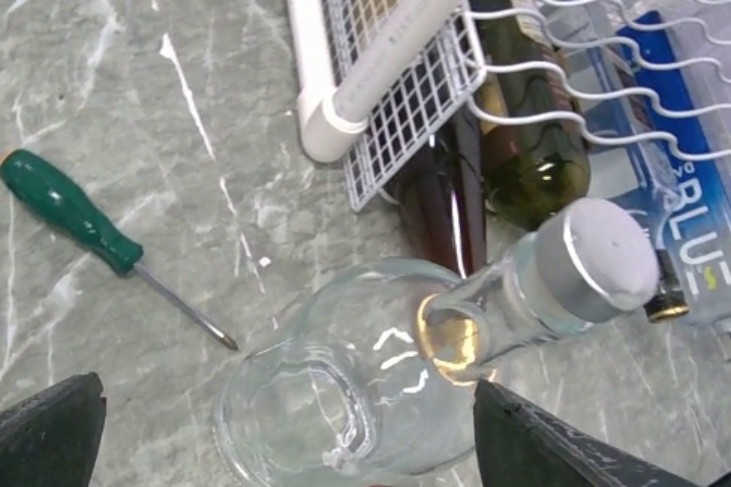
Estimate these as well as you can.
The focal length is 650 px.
From the camera's view, is it untrue that the green screwdriver at column 38, row 185 is not to the left of the wine bottle at column 537, row 174? Format: JSON
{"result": "yes"}

If the green screwdriver at column 38, row 185 were moved slightly leftward in the frame, would it get farther from the wine bottle at column 537, row 174 in the image? Format: JSON
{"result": "yes"}

